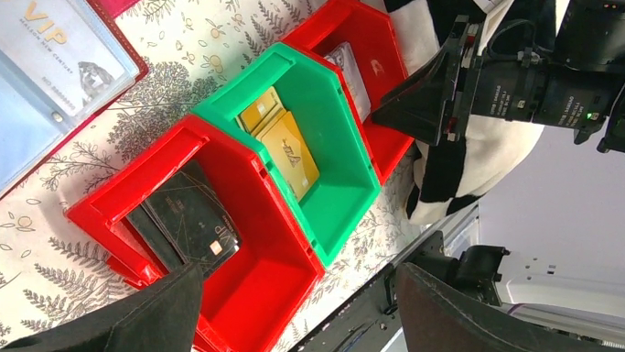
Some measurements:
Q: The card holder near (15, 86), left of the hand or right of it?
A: left
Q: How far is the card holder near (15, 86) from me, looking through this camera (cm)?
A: 24.1
